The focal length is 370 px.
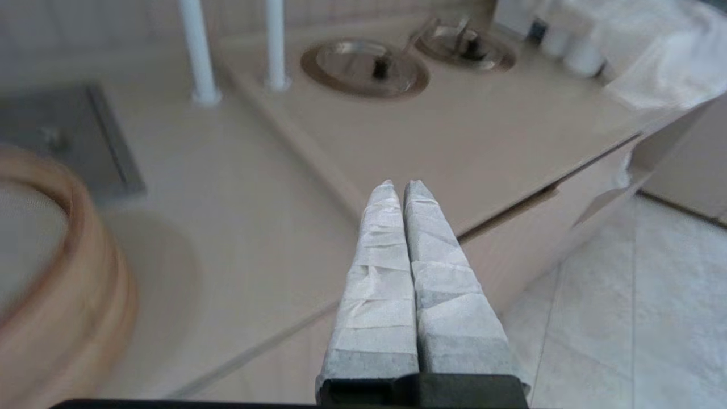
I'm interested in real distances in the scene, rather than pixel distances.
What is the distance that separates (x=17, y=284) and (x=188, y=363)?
165mm

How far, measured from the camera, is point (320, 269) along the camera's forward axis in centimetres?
47.9

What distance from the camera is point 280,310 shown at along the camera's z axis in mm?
433

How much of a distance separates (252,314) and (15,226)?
0.246 m

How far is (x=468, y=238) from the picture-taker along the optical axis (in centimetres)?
60.7

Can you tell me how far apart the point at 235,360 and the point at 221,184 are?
0.277 m

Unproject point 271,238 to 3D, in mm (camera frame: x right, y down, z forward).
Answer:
(-129, 45, 503)

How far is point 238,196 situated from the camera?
549 mm

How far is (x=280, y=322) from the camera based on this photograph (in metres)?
0.422

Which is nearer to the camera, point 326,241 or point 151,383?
point 151,383

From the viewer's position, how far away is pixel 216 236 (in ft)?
1.622

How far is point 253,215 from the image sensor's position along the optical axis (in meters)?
0.528

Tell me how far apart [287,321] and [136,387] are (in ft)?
0.513

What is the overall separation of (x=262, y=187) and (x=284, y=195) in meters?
0.038

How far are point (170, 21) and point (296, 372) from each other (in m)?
0.763

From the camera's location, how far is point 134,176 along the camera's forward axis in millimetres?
556

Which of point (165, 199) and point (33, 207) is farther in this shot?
point (165, 199)

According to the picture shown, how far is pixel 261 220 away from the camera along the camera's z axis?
0.523 meters

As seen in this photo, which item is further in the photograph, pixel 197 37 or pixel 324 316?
pixel 197 37

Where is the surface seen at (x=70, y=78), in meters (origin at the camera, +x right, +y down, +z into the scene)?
(-0.581, -0.249, 0.714)

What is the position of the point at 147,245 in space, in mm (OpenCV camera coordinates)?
(-282, 52, 470)
